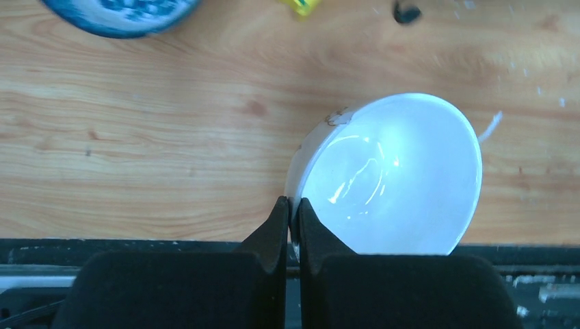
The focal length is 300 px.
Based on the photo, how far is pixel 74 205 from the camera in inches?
9.46

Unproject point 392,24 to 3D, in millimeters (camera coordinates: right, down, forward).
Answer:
(80, -117, 240)

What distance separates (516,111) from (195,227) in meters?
0.302

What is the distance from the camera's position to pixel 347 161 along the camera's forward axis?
193mm

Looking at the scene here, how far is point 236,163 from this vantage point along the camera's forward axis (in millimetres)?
247

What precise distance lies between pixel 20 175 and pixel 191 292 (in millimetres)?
289

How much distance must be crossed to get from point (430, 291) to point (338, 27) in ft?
0.793

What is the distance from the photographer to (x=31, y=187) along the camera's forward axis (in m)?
0.234

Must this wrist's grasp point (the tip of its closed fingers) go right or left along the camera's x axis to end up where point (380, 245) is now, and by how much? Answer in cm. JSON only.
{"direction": "right", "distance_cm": 5.6}

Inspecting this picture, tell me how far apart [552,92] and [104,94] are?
0.382m

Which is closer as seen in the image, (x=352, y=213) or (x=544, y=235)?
(x=352, y=213)

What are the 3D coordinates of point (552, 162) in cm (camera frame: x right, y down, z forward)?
(24.2, -0.4, 27.4)

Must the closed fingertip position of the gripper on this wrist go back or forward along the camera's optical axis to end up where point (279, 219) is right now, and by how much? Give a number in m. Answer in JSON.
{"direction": "back", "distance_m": 0.038}

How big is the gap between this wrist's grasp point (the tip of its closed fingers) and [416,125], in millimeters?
86

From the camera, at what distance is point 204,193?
0.816 ft

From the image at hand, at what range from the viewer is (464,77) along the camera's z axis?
25.3 cm

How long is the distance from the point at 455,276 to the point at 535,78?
31.3cm

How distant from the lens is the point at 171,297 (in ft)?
0.103

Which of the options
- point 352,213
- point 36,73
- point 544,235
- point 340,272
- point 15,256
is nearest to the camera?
point 340,272

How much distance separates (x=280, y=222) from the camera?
108 millimetres

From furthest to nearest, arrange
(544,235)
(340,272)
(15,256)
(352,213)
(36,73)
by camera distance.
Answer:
(544,235) > (15,256) > (36,73) > (352,213) > (340,272)

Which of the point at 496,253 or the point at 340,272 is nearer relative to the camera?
the point at 340,272

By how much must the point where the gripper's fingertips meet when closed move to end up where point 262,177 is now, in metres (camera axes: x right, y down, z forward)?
(-0.027, -0.010, 0.102)

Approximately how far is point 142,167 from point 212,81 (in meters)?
0.091

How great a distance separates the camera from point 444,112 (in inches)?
5.99

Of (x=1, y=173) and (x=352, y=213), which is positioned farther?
(x=1, y=173)

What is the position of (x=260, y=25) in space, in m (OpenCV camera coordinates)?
(-0.027, -0.111, 0.231)
